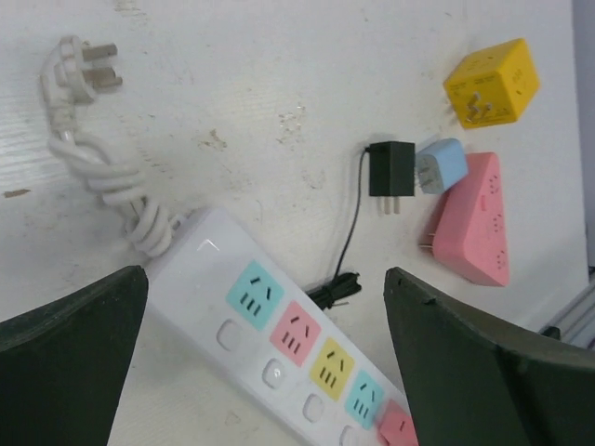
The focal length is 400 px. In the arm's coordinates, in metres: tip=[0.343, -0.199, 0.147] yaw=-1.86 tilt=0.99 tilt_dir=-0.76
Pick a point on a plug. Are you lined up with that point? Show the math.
Plug: at (390, 153)
Going straight down, the gripper lands at: (167, 248)
Error right in the picture ≈ 0.195 m
Error up in the picture ≈ 0.071 m
Picture right, in the arm's axes = (cos(yaw), sin(yaw)) = (cos(-1.86), sin(-1.86)) = (-0.285, -0.958)
Picture up, in the arm's axes = (-sin(yaw), cos(yaw)) = (0.958, -0.285)
Move = error right * picture right + error up * picture up = 0.195 * (-0.285, -0.958) + 0.071 * (0.958, -0.285) = (0.012, -0.207) m
Goal = tip + move = (0.343, -0.199) + (0.012, -0.207) = (0.355, -0.406) m
Length of the move = sqrt(0.012^2 + (-0.207)^2) = 0.207 m
Lined up (within 0.02 m)? 0.207 >= 0.02, so no
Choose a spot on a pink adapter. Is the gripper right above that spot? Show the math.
Pink adapter: at (469, 239)
Going straight down, the gripper lands at: (167, 248)
Error right in the picture ≈ 0.282 m
Error up in the picture ≈ -0.005 m, after correcting for the viewing angle (in raw pixels, the point is above the landing spot)
Picture right, in the arm's axes = (cos(yaw), sin(yaw)) = (cos(-1.86), sin(-1.86)) = (-0.285, -0.958)
Picture up, in the arm's axes = (-sin(yaw), cos(yaw)) = (0.958, -0.285)
Move = error right * picture right + error up * picture up = 0.282 * (-0.285, -0.958) + (-0.005) * (0.958, -0.285) = (-0.085, -0.269) m
Goal = tip + move = (0.343, -0.199) + (-0.085, -0.269) = (0.258, -0.468) m
Length of the move = sqrt((-0.085)^2 + (-0.269)^2) = 0.282 m
Lined up (within 0.02 m)? 0.282 >= 0.02, so no
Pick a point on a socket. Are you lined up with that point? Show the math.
Socket: at (295, 334)
Going straight down, the gripper lands at: (167, 248)
Error right in the picture ≈ 0.085 m
Error up in the picture ≈ -0.064 m
Picture right, in the arm's axes = (cos(yaw), sin(yaw)) = (cos(-1.86), sin(-1.86)) = (-0.285, -0.958)
Picture up, in the arm's axes = (-sin(yaw), cos(yaw)) = (0.958, -0.285)
Move = error right * picture right + error up * picture up = 0.085 * (-0.285, -0.958) + (-0.064) * (0.958, -0.285) = (-0.086, -0.063) m
Goal = tip + move = (0.343, -0.199) + (-0.086, -0.063) = (0.257, -0.262) m
Length of the move = sqrt((-0.086)^2 + (-0.063)^2) = 0.107 m
Lined up (within 0.02 m)? 0.107 >= 0.02, so no
